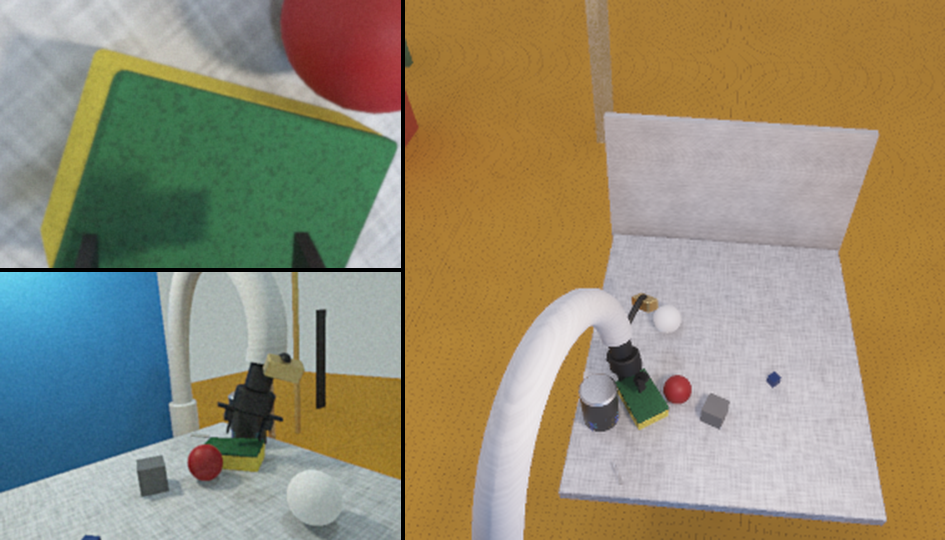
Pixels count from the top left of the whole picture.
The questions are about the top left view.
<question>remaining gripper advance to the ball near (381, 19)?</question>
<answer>0.008m</answer>
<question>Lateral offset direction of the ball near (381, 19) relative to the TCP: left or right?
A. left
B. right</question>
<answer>B. right</answer>
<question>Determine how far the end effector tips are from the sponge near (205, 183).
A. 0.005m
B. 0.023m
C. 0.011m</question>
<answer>B. 0.023m</answer>
